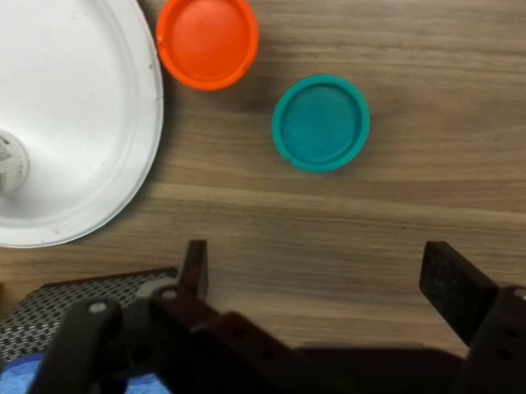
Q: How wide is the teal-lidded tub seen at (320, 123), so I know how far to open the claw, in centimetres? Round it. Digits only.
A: 5
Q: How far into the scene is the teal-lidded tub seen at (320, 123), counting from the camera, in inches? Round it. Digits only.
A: 8
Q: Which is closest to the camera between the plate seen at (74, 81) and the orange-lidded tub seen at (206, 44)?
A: orange-lidded tub
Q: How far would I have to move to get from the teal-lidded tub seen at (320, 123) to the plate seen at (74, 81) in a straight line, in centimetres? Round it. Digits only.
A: 16
